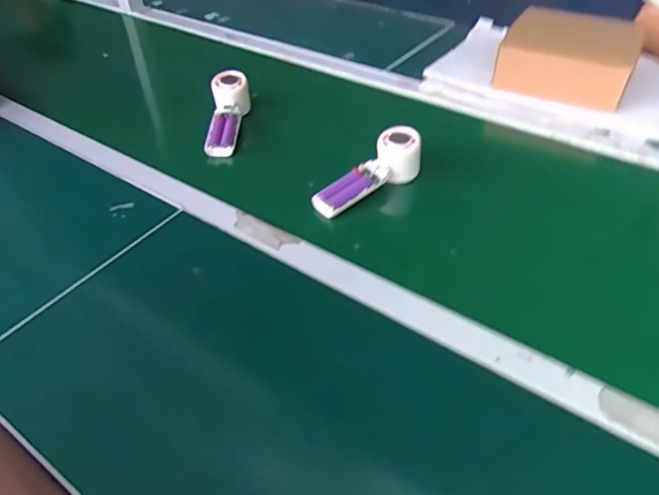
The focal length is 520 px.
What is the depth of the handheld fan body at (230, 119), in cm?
82.2
